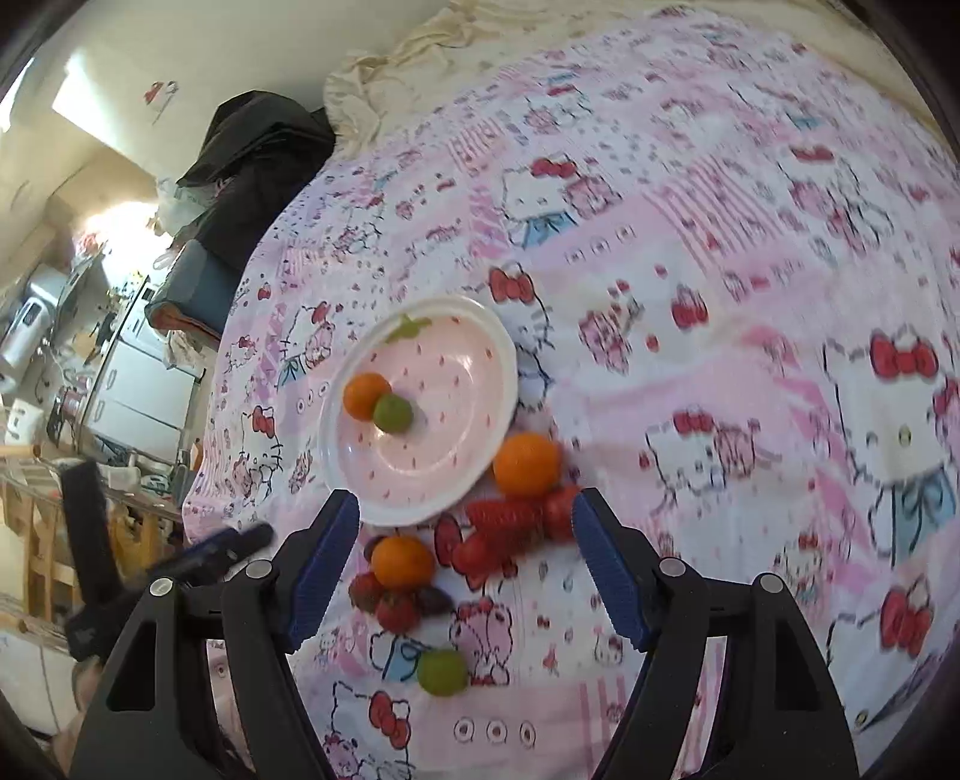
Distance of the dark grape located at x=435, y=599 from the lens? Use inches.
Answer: It's roughly 8.4in from the lens.
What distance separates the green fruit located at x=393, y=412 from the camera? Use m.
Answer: Depth: 0.297m.
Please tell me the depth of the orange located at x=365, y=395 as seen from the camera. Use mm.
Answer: About 305mm from the camera.
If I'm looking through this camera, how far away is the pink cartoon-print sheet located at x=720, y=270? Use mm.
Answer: 191mm or so.
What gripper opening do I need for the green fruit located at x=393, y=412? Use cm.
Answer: 3.4cm wide.
